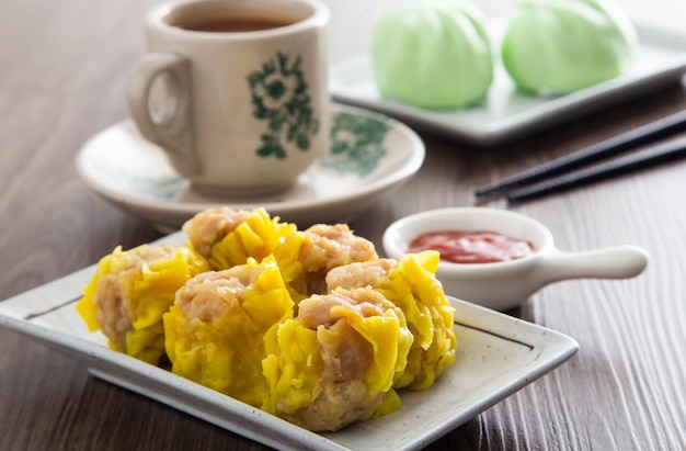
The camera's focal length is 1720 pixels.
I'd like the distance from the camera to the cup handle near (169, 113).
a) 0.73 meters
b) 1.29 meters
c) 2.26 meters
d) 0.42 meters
a
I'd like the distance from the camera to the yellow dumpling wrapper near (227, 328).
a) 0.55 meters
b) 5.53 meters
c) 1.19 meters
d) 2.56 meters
a
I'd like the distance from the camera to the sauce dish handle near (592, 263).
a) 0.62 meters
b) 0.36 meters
a
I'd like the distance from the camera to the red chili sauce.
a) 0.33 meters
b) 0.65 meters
b
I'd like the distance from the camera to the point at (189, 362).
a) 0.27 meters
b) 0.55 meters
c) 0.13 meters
b
